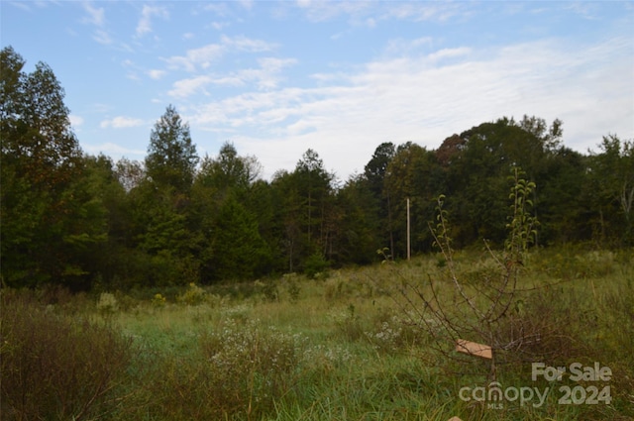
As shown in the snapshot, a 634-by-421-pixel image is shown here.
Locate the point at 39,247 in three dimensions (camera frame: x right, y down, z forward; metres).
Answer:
(-12.72, 1.68, 19.69)

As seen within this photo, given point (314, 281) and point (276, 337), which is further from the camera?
point (314, 281)

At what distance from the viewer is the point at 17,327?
3.64 meters

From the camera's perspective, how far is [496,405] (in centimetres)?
280

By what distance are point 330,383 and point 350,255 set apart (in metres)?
36.7

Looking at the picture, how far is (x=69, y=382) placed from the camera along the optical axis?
318 centimetres

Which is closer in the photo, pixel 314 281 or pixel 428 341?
pixel 428 341

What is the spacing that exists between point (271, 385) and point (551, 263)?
35.9 ft

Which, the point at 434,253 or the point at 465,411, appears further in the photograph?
the point at 434,253

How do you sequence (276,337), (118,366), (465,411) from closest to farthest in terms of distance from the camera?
(465,411)
(118,366)
(276,337)

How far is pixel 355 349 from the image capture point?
5.01 metres

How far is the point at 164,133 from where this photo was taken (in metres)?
33.5

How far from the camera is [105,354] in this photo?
12.1 feet

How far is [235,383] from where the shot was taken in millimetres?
3260

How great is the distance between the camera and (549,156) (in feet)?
111

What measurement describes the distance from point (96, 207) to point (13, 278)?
5.31 m

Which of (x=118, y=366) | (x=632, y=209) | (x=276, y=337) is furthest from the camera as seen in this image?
(x=632, y=209)

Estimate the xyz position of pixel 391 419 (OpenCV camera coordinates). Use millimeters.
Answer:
(459, 1283, 2641)

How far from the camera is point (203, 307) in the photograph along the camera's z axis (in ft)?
35.4

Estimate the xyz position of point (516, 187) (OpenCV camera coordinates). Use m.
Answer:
(1.35, -0.15, 2.91)

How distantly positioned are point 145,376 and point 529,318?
3324 millimetres

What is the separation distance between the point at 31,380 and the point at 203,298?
12120mm

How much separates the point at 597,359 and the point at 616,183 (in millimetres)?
27542
